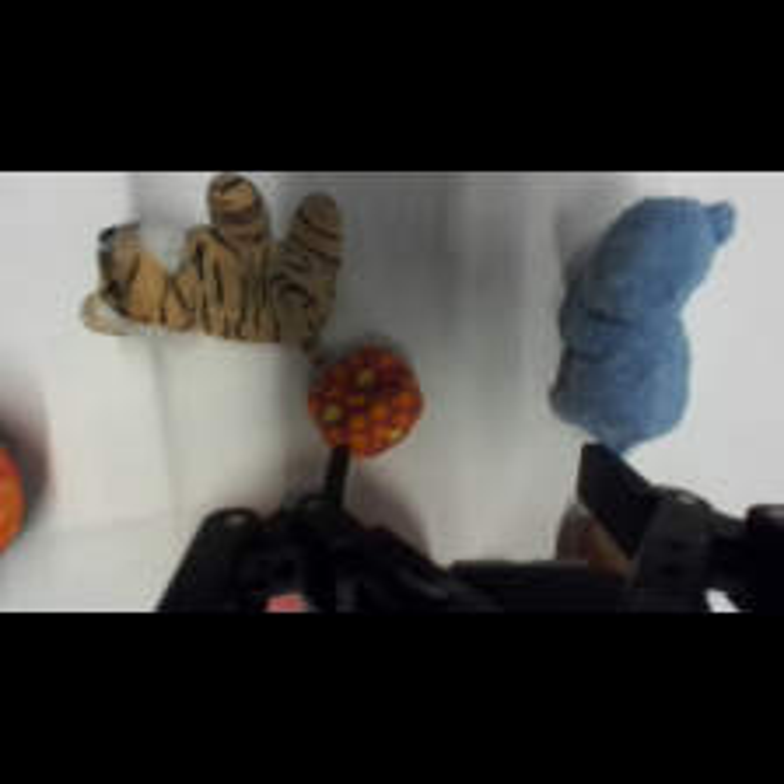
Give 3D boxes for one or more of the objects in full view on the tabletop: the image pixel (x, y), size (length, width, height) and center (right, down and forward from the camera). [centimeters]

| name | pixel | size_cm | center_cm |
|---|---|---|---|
| plush tiger toy | [229, 278] | [13.1, 10.0, 8.2] | [-9.5, -7.2, 23.2] |
| orange patterned ball | [372, 400] | [6.5, 5.7, 4.8] | [-1.5, 0.5, 27.1] |
| blue plush bear | [624, 379] | [14.3, 6.9, 7.8] | [14.8, -3.5, 26.6] |

